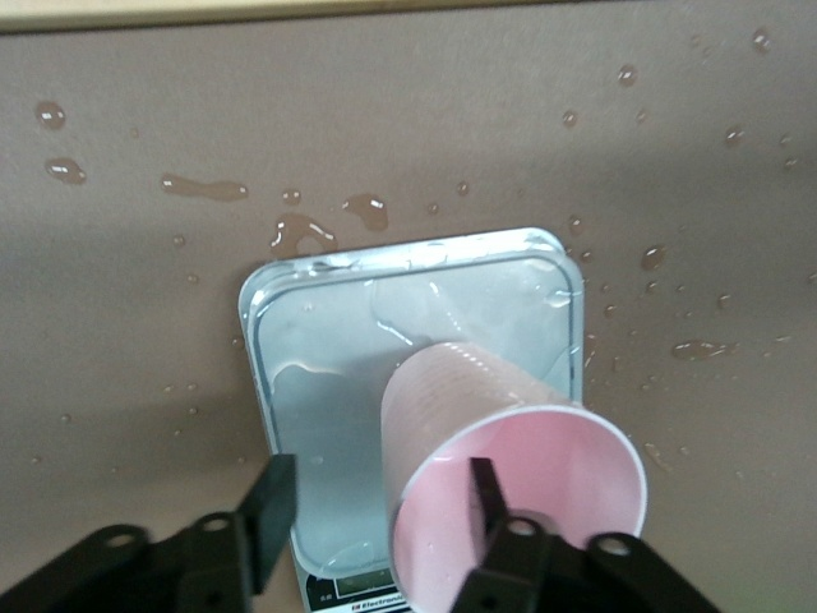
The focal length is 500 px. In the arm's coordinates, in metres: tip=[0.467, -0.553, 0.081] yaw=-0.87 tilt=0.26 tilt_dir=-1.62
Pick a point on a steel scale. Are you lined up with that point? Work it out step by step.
Steel scale: at (321, 383)
Where the gripper would land: (381, 499)
Offset right in the picture ≈ -0.017 m
Offset up in the picture ≈ 0.021 m
Picture right, in the arm's axes = (cos(yaw), sin(yaw)) = (cos(-0.87), sin(-0.87)) = (0.645, -0.764)
Picture up, in the arm's axes = (-sin(yaw), cos(yaw)) = (0.764, 0.645)
Move = offset right * picture right + offset up * picture up = -0.017 * (0.645, -0.764) + 0.021 * (0.764, 0.645) = (0.005, 0.027) m
Target = tip + move = (0.467, -0.553) + (0.005, 0.027) = (0.472, -0.526) m
Distance to move = sqrt(0.005^2 + 0.027^2) = 0.027 m
Lined up (within 0.02 m)? 0.027 >= 0.02, so no
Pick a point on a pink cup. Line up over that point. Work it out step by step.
Pink cup: at (511, 460)
Where the gripper would land: (381, 499)
Offset right in the picture ≈ 0.058 m
Offset up in the picture ≈ -0.011 m (measured in the arm's xy plane; from this camera angle, the point appears above the landing spot)
Picture right, in the arm's axes = (cos(yaw), sin(yaw)) = (cos(-0.87), sin(-0.87)) = (0.645, -0.764)
Picture up, in the arm's axes = (-sin(yaw), cos(yaw)) = (0.764, 0.645)
Move = offset right * picture right + offset up * picture up = 0.058 * (0.645, -0.764) + (-0.011) * (0.764, 0.645) = (0.029, -0.051) m
Target = tip + move = (0.467, -0.553) + (0.029, -0.051) = (0.496, -0.604) m
Distance to move = sqrt(0.029^2 + (-0.051)^2) = 0.059 m
Lined up before moving (within 0.02 m)? 0.059 >= 0.02, so no
